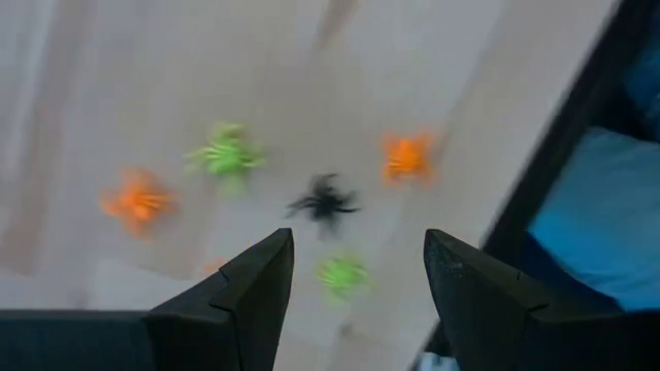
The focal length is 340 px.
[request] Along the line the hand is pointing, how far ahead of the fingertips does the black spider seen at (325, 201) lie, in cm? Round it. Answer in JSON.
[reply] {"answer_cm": 6}
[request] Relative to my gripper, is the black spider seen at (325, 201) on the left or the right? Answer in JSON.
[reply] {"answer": "left"}
